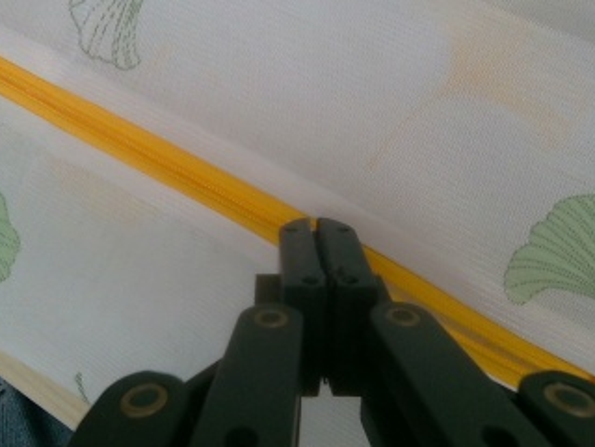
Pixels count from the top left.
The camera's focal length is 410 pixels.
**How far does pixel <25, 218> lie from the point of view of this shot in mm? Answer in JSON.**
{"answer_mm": 138}

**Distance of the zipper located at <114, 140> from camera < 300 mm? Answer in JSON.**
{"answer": true}

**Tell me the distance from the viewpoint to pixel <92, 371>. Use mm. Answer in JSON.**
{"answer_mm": 142}

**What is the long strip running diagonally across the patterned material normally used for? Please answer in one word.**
Fastening

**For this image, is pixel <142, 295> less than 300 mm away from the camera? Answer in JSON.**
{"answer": true}

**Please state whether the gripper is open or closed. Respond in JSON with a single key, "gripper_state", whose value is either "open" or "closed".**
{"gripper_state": "closed"}

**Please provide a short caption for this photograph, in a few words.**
Black gripper over a yellow zipper on leaf-patterned fabric

